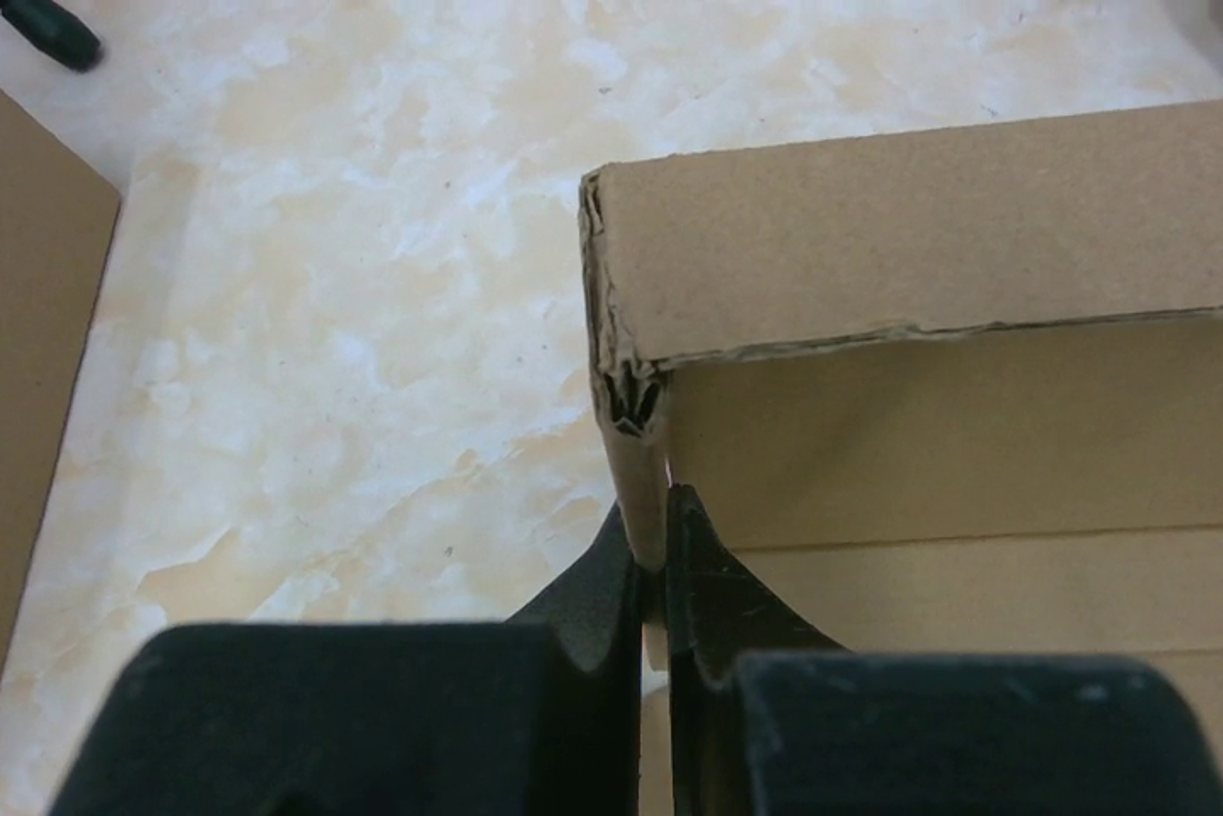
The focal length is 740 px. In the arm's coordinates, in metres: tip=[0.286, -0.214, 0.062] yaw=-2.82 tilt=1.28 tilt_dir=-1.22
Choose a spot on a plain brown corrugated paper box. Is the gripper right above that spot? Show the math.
Plain brown corrugated paper box: at (21, 203)
Where the gripper would land: (660, 503)
Error right in the picture ~ -0.192 m
Error up in the picture ~ 0.099 m
Picture right, in the arm's axes = (cos(yaw), sin(yaw)) = (cos(-2.82), sin(-2.82)) = (-0.949, -0.316)
Picture up, in the arm's axes = (-sin(yaw), cos(yaw)) = (0.316, -0.949)
Move = error right * picture right + error up * picture up = -0.192 * (-0.949, -0.316) + 0.099 * (0.316, -0.949) = (0.213, -0.033) m
Goal = tip + move = (0.286, -0.214) + (0.213, -0.033) = (0.499, -0.247) m
Distance to move = sqrt(0.213**2 + (-0.033)**2) = 0.216 m
Lined up (within 0.02 m)? 0.216 >= 0.02, so no
